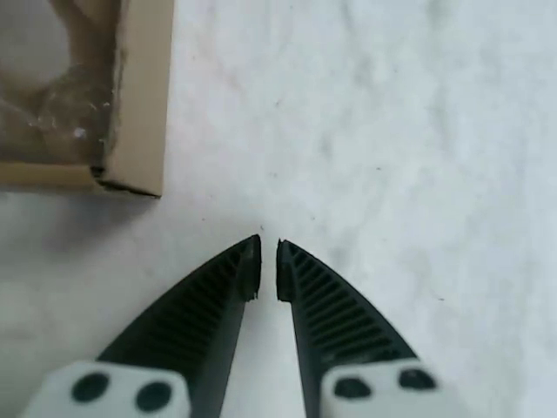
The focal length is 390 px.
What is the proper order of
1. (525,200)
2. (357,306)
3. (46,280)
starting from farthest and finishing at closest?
(525,200) → (46,280) → (357,306)

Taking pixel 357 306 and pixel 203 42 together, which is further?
pixel 203 42

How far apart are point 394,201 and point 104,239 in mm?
135

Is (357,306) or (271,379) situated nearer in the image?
(357,306)

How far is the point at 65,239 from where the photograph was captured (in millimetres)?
171

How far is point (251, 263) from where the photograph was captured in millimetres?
126

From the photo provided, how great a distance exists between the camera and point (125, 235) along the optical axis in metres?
0.17

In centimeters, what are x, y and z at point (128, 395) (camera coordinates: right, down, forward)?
(-2.9, 3.5, 7.3)

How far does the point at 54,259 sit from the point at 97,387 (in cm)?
11.4

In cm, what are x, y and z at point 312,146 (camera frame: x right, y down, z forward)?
(1.3, -3.0, 18.6)

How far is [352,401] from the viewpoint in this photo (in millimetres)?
74

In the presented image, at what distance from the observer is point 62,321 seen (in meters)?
0.17

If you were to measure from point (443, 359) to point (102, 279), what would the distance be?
16.2 cm

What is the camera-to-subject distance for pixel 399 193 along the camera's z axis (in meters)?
0.19

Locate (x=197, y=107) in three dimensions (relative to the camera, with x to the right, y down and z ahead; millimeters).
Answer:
(-41, -47, 183)

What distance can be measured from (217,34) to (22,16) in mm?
79

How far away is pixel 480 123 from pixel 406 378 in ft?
0.52

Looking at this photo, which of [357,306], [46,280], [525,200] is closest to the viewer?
[357,306]

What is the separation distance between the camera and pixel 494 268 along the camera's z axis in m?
0.20

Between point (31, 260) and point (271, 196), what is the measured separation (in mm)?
107

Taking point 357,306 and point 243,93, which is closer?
point 357,306

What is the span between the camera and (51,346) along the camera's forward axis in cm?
16.6

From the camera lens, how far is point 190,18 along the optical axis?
18.5cm
